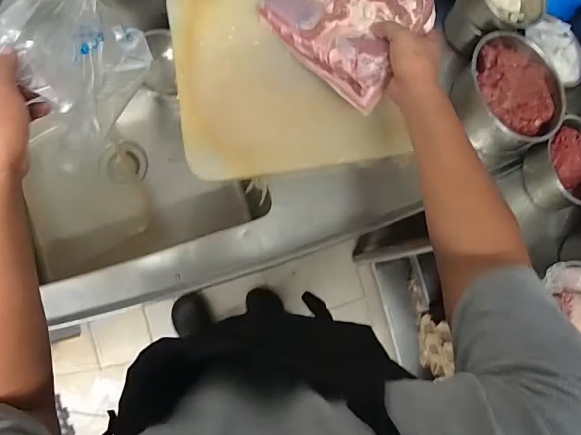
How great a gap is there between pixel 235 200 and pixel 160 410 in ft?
2.266

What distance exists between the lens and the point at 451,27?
0.688 metres

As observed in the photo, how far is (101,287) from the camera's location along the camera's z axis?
0.596 m

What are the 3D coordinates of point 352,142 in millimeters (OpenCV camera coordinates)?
(91, -106, 641)

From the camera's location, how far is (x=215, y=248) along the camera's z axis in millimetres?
624

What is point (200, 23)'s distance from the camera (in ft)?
2.033

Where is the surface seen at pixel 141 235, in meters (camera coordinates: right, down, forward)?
(-0.313, 0.041, 0.913)

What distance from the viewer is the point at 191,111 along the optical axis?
0.608 m

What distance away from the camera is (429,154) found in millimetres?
456

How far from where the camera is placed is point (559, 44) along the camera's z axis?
2.046 ft

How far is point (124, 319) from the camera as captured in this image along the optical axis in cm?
128.5

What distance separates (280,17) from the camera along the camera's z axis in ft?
1.978

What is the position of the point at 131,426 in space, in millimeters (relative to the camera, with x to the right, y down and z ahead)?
(-100, 145, 267)
